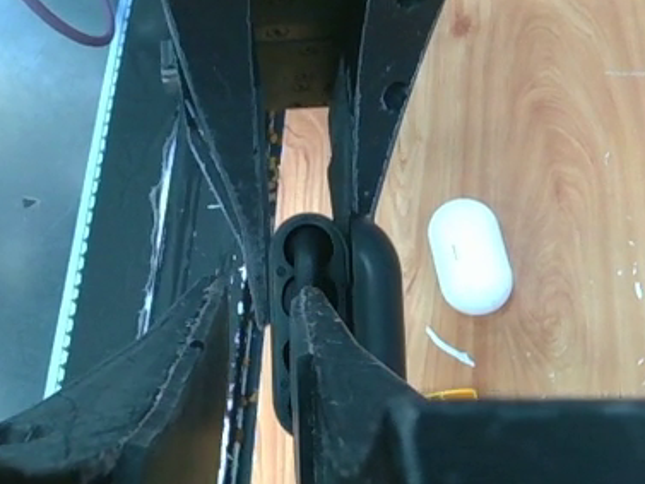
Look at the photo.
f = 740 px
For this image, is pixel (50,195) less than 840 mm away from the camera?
Yes
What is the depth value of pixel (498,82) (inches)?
18.1 in
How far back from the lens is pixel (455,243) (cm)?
41.2 cm
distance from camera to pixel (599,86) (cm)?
44.4 cm
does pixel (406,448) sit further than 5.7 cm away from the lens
No
